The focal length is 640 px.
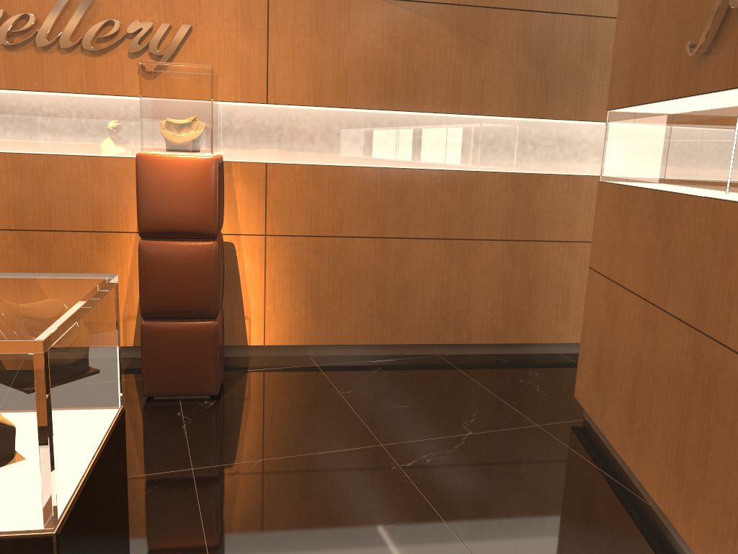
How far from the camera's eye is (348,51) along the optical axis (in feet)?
14.6

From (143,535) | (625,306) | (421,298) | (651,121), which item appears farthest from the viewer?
(421,298)

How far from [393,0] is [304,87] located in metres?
0.86

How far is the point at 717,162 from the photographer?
2441 millimetres

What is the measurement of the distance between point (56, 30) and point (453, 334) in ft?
11.4

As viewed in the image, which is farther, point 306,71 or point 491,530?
point 306,71

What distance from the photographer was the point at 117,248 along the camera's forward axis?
447 cm

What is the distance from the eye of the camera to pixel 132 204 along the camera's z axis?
443cm

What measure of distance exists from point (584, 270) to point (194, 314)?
119 inches

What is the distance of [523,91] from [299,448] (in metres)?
3.02

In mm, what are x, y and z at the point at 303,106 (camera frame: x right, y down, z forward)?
(-457, -1195, 4481)

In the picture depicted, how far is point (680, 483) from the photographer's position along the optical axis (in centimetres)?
260

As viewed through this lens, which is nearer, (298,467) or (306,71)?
(298,467)

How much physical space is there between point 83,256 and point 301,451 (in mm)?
2225

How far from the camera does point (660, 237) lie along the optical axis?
9.50 feet

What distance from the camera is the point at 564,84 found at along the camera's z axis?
4.74 meters

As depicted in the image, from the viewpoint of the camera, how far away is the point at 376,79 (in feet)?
14.8

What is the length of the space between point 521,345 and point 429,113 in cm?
198

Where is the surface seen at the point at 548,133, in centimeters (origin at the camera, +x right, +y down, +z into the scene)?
(135, -108, 480)

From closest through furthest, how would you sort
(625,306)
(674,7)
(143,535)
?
(143,535) → (674,7) → (625,306)

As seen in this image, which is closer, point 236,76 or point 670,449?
point 670,449

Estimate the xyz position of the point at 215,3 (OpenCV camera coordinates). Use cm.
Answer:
(-102, -182, 426)

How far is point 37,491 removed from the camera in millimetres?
1174
